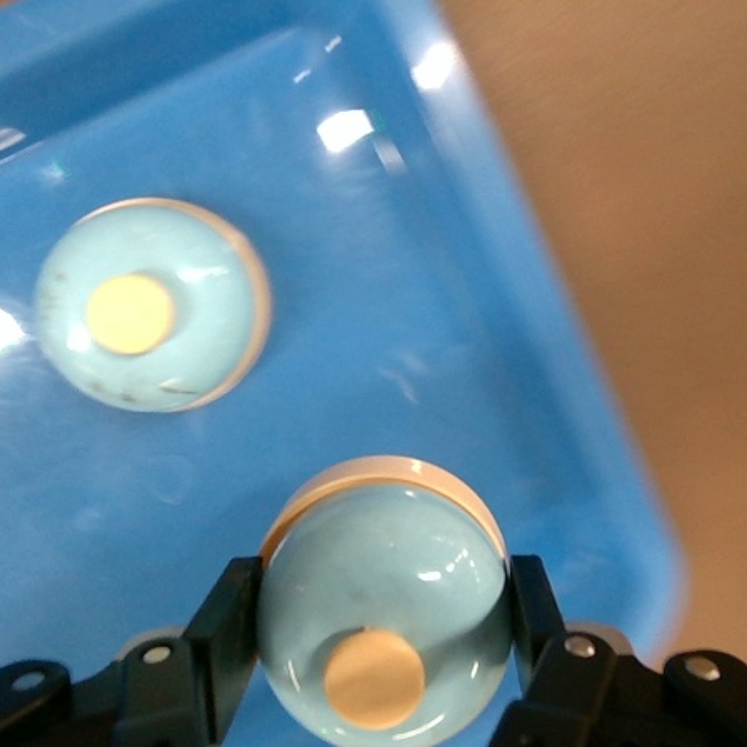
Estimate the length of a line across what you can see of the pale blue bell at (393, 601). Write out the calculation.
True size ≈ 5.3 cm
Edges: (259, 601), (507, 601)
Apparent size = 507 − 259 = 248 px
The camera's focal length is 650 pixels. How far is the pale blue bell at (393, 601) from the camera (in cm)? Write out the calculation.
Depth = focal length × true size ÷ apparent size = 650 × 5.3 ÷ 248 = 13.9 cm
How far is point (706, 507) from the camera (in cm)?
25.7
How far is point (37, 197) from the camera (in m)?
0.195
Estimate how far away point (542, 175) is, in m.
0.225
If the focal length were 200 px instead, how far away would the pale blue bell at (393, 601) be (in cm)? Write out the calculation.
Depth = focal length × true size ÷ apparent size = 200 × 5.3 ÷ 248 = 4.3 cm
